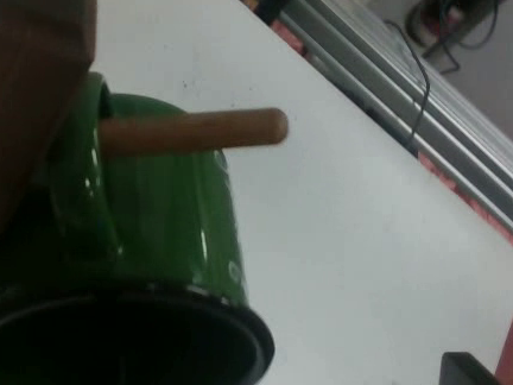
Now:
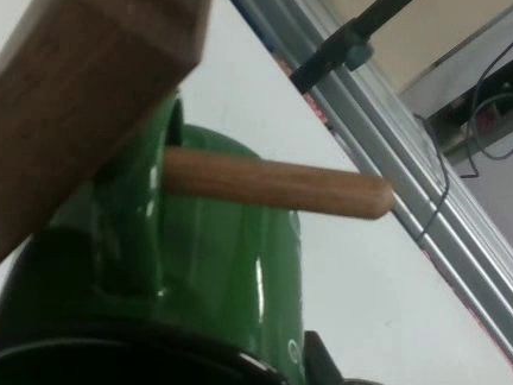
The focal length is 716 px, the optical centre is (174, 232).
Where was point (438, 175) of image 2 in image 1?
[417, 75]
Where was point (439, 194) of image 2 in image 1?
[422, 93]
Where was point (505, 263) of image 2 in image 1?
[496, 147]
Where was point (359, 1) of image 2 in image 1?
out of view
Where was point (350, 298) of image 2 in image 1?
[346, 210]
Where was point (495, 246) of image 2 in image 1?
[484, 133]
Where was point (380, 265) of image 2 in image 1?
[370, 173]
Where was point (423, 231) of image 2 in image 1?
[412, 132]
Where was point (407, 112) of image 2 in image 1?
[378, 19]
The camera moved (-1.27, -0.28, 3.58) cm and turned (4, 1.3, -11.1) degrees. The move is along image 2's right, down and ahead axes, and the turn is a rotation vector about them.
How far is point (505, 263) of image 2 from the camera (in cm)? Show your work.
In image 1: (496, 147)
Lens distortion: small
Without the rotation = (496, 147) rotated by (-4, -1.3, 11.1) degrees = (481, 259)
Parallax in x = 481 - 505 = -24 px
Pixels from centre = 481 - 174 = 307 px
Depth = (focal length * move right - pixels from centre * move ahead) / parallax = (716 * (-1.27) - 307 * 3.58) / (-24) = (-909.32 - 1099.06) / (-24) = -2008.38 / (-24) = 83.7 cm
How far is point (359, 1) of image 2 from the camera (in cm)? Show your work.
In image 1: out of view, so can't triangulate
Depth by eye ~ 83.9 cm
